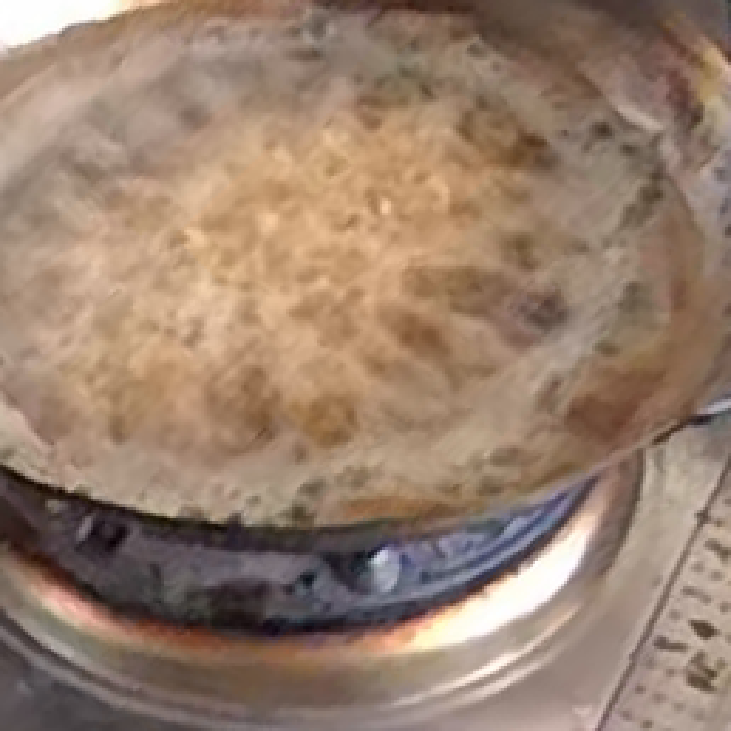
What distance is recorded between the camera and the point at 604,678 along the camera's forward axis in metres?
1.041

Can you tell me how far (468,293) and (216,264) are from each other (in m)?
0.140

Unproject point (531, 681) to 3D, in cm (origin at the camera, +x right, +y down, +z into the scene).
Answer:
(9.3, 17.7, 103.5)

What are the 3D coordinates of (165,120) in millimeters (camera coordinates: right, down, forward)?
(-120, -147, 1119)

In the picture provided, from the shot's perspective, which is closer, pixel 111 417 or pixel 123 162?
pixel 111 417

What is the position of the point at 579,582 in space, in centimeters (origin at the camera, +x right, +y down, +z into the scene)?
(12.7, 12.9, 109.2)

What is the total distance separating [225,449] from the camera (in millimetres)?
950

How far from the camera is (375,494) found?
924mm

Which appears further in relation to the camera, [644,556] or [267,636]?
[644,556]

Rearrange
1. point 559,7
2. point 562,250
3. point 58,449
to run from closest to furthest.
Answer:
point 58,449
point 562,250
point 559,7

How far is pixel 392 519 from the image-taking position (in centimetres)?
91.9

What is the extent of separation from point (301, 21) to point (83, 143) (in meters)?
0.167

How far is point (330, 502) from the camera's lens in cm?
91.8

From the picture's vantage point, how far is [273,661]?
1.004 metres

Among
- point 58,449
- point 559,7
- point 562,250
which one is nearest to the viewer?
point 58,449

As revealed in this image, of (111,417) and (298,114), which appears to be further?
(298,114)

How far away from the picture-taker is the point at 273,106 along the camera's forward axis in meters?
1.139

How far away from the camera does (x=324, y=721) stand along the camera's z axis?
3.320 feet

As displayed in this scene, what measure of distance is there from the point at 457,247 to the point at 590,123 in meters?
0.145

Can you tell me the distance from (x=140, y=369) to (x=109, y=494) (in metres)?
0.087

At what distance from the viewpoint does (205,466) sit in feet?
3.091

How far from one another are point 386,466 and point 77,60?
0.349 metres

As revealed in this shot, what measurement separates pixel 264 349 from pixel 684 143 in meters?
0.297
